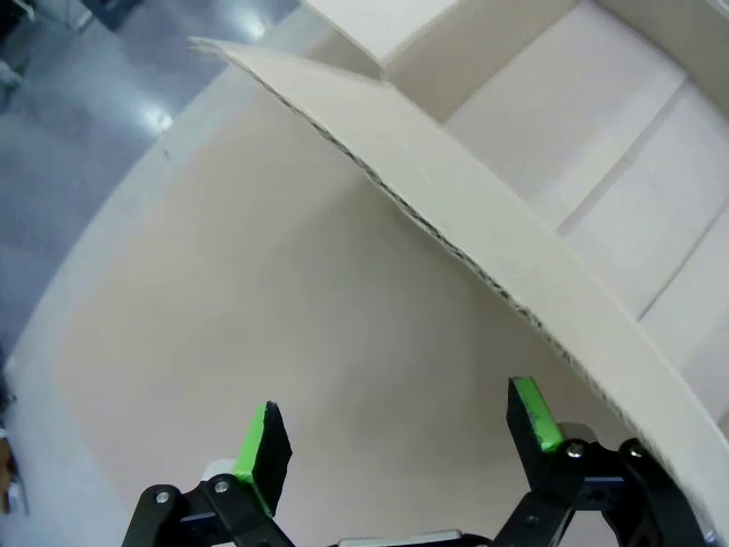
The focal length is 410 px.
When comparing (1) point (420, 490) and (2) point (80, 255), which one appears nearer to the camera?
(1) point (420, 490)

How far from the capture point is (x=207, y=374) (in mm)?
351

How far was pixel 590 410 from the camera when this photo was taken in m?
0.270

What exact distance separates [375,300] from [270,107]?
0.689 ft

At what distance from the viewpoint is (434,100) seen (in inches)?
11.11

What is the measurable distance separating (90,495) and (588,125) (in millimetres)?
2143

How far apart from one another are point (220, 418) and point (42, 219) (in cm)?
212.2

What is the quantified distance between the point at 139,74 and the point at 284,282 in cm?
196.1

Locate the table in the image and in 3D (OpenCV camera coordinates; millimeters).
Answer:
(229, 286), at (-118, 7, 354)

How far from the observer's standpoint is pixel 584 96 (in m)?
0.293

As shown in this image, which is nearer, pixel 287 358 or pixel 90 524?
pixel 287 358

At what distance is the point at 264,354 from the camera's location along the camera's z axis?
1.111 feet

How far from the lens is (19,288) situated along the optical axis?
1.690 meters

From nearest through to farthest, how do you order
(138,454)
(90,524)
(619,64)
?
(619,64) < (138,454) < (90,524)

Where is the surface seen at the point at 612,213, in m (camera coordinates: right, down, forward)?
(0.195, -0.051, 0.279)

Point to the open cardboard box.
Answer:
(490,218)

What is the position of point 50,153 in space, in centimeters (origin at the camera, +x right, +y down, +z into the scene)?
(-176.3, -71.0, 177.5)

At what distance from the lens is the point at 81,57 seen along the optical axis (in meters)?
1.872

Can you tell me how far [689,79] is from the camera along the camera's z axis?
0.266 m
